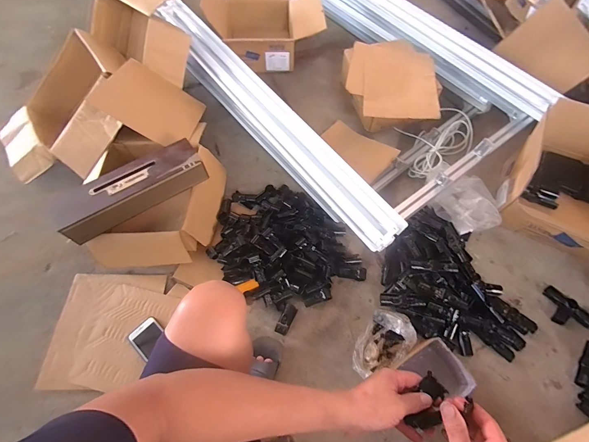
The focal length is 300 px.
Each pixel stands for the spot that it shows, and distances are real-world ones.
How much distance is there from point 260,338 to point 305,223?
1.159ft

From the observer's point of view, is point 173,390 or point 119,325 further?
point 119,325

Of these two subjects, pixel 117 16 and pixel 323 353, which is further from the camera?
pixel 117 16

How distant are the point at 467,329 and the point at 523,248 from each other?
36.3cm

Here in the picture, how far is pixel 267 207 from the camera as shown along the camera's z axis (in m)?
0.981

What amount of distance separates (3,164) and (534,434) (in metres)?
1.824

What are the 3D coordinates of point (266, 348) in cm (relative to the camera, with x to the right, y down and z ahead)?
(-7.3, 34.5, 80.5)

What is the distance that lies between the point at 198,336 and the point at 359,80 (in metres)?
1.026

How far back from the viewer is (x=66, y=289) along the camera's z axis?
93.0cm

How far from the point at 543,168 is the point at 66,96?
1.630 m

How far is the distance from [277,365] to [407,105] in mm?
929

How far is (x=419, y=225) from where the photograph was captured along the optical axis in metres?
0.935

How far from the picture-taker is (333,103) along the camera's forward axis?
4.058 feet

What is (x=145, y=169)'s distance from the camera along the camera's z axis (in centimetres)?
82.9

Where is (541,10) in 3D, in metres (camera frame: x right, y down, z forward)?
(0.885, -0.750, 1.053)

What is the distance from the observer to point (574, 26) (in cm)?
100.3

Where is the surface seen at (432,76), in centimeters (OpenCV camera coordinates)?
(51.0, -53.0, 109.8)

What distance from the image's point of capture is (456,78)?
116.3cm

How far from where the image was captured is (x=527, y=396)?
2.410ft

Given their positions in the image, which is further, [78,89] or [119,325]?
[78,89]

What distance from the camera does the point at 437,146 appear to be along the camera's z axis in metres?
1.071

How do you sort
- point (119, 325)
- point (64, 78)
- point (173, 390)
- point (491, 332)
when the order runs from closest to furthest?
1. point (173, 390)
2. point (491, 332)
3. point (119, 325)
4. point (64, 78)

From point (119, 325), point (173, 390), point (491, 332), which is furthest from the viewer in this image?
point (119, 325)
